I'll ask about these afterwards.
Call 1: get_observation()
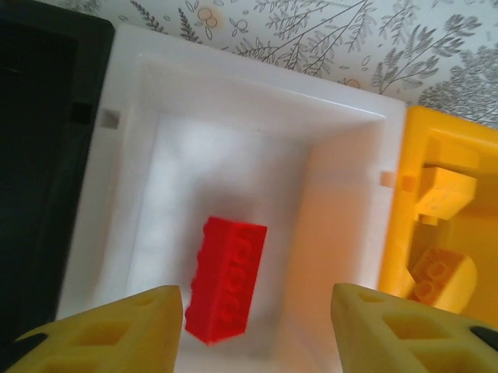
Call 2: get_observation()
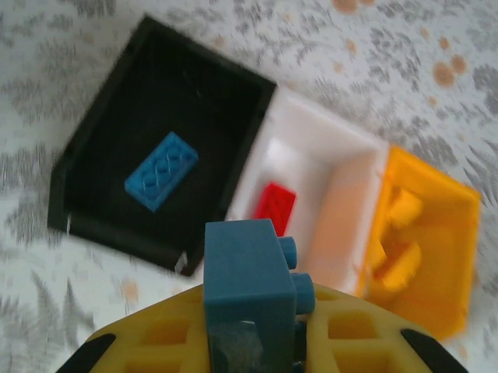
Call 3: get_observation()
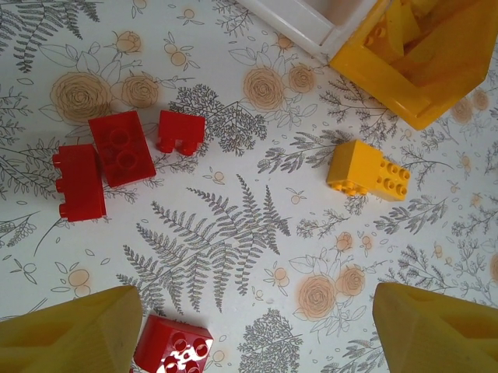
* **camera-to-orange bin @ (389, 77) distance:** 27.4cm
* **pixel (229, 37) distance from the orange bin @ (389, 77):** 14.8cm
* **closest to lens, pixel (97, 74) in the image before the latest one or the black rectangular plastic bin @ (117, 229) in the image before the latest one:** the black rectangular plastic bin @ (117, 229) in the image before the latest one
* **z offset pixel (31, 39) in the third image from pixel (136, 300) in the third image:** 12.1cm
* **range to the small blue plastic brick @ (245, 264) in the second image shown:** 7.2cm
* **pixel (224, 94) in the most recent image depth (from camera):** 26.1cm
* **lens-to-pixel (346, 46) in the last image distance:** 25.4cm
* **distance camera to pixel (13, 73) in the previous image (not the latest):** 27.1cm
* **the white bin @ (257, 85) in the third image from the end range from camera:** 12.0cm
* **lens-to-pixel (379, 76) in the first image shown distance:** 21.6cm
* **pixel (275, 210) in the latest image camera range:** 26.7cm
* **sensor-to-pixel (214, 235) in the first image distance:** 16.2cm
